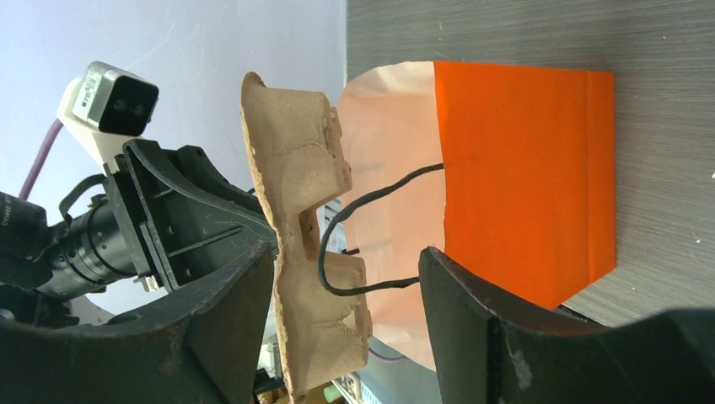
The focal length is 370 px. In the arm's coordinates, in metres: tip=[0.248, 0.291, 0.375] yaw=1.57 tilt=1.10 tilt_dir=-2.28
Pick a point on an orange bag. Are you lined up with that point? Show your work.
Orange bag: pixel (514, 210)
Going straight down, the gripper lands at: (663, 172)
Error right in the image: about -0.037 m
Error up in the image: about -0.019 m
Image right, in the arm's axes = (cos(yaw), sin(yaw)) = (cos(1.57), sin(1.57)) = (0.001, 1.000)
Image up, in the arm's axes = (-sin(yaw), cos(yaw)) = (-1.000, 0.001)
Move = error right * image right + error up * image up = -0.037 * (0.001, 1.000) + (-0.019) * (-1.000, 0.001) = (0.019, -0.037) m
Target = tip + move = (0.248, 0.291) + (0.019, -0.037) = (0.267, 0.254) m
Distance to move = sqrt(0.019^2 + (-0.037)^2) = 0.042 m
Lined up (within 0.02 m)? 0.042 >= 0.02, so no
